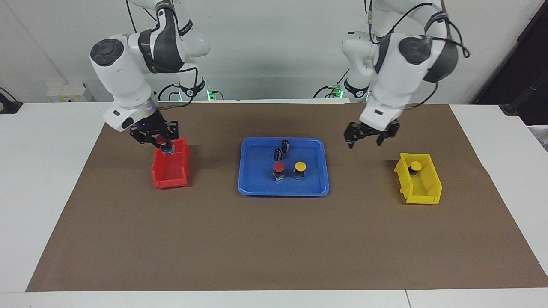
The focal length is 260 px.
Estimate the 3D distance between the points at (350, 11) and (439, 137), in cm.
89.1
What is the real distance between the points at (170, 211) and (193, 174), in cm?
15.9
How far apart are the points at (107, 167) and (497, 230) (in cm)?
143.9
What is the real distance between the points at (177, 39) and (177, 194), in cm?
55.9
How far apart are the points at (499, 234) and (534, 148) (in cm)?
51.6
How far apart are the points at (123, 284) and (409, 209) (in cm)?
96.5
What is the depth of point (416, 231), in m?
0.896
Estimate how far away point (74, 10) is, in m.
1.457
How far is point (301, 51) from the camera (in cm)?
173.3
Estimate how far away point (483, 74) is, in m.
1.941
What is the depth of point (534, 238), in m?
0.899
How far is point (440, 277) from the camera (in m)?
0.813
